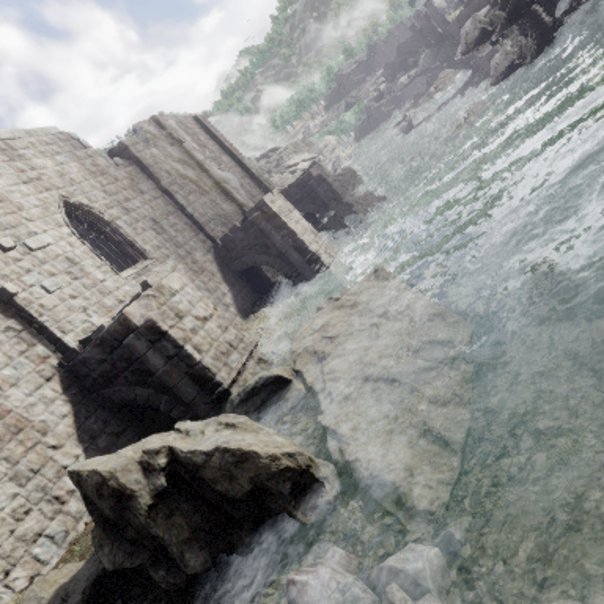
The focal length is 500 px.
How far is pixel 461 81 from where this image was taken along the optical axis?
33137 millimetres

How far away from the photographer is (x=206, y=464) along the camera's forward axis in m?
7.10

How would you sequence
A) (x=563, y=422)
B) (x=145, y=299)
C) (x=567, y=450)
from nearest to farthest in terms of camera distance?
(x=567, y=450), (x=563, y=422), (x=145, y=299)

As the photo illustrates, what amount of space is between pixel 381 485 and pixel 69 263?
1220 cm

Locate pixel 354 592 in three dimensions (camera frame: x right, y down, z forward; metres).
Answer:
(0.60, 3.06, 5.44)

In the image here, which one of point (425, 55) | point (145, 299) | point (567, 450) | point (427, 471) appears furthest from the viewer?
point (425, 55)

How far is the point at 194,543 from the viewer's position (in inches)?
294

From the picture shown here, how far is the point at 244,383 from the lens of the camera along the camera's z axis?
1275 centimetres

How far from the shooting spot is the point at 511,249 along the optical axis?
1080 cm

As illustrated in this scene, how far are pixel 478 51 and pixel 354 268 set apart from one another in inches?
1108

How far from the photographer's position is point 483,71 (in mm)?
34018

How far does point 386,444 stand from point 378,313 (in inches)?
153

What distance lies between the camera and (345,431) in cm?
803

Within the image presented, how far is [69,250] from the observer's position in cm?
1585

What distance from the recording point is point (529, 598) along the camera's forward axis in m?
4.50

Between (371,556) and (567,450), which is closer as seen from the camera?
(567,450)

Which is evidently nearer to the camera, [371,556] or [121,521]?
[371,556]

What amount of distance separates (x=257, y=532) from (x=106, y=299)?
10181 mm

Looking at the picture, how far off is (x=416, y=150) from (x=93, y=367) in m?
24.0

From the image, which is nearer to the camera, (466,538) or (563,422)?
(466,538)

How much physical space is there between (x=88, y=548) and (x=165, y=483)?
3945 millimetres

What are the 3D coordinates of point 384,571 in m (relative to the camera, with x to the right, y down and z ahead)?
(0.92, 2.88, 5.45)

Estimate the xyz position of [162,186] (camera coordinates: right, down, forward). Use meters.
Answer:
(-5.63, -4.87, 21.75)
